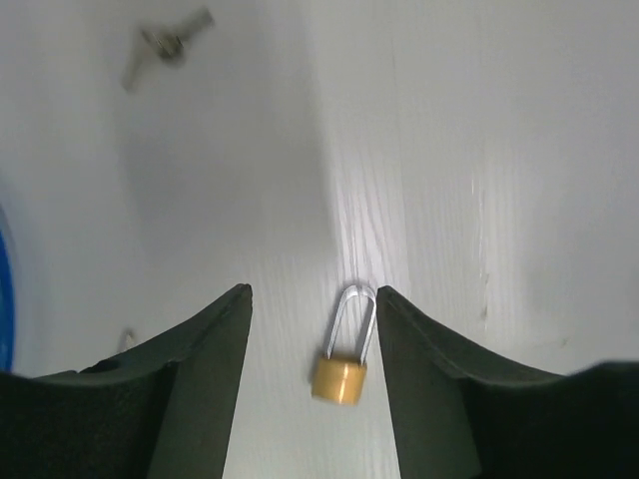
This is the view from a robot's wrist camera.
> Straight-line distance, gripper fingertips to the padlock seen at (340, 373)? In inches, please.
approximately 4.1 inches
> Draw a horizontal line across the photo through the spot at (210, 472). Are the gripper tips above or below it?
above
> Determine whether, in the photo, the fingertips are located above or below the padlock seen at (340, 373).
above
